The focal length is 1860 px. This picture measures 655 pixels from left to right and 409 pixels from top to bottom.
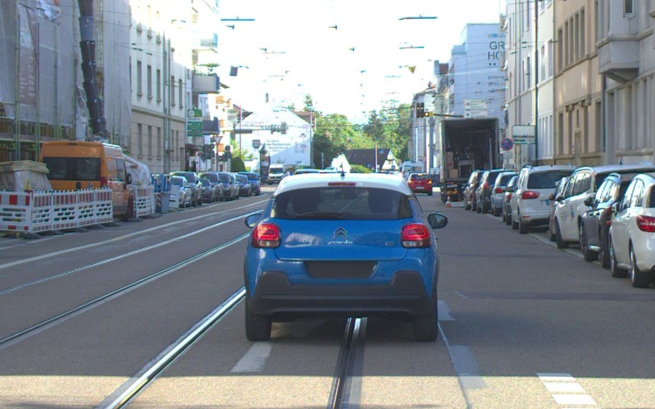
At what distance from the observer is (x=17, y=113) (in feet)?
201

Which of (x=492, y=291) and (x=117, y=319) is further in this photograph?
(x=492, y=291)

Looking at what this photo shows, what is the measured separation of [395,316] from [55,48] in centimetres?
4314

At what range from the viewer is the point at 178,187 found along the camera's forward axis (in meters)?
70.9

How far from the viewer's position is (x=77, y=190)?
160 ft

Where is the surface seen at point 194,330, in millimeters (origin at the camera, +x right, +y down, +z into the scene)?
(-1211, 1145, 17070)

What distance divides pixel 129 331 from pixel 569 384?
5413 millimetres

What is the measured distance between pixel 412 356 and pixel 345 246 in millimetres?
1218

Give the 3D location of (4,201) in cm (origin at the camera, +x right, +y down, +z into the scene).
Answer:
(-691, -6, 4018)

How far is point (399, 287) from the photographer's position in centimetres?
1541

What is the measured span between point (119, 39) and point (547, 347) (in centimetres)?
5737

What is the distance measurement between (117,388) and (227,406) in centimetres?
123

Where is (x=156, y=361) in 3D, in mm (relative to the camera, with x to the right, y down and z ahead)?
(-1305, 1194, 14308)

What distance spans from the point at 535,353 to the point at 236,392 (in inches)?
136

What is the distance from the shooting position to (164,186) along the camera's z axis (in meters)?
62.7

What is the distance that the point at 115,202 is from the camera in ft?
172

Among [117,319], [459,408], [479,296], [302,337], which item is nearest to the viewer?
[459,408]

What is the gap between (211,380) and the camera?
43.0 ft

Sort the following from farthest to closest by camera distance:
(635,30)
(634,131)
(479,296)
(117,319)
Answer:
(634,131) > (635,30) > (479,296) > (117,319)

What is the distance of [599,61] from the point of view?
68.1 meters

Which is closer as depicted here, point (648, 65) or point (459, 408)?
point (459, 408)

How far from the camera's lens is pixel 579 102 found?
77.0 metres

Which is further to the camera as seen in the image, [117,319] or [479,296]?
[479,296]
